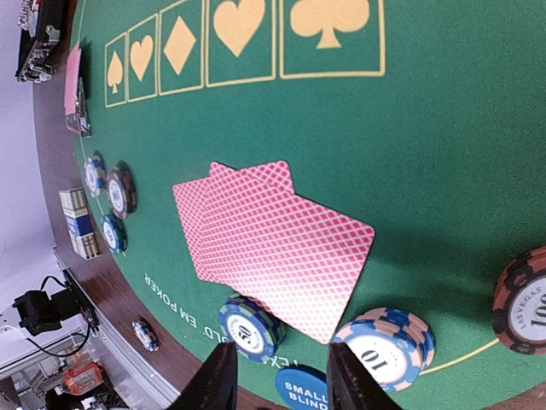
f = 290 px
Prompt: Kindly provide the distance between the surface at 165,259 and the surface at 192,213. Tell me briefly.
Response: Around 6.1 centimetres, point to point.

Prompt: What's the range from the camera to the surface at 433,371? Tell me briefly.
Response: Somewhere near 10.1 centimetres.

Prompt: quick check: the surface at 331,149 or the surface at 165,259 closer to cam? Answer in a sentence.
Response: That's the surface at 331,149.

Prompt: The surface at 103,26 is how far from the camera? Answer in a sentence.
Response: The surface at 103,26 sits about 19.0 centimetres away.

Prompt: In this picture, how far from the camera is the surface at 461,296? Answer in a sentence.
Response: I'd say 8.9 centimetres.

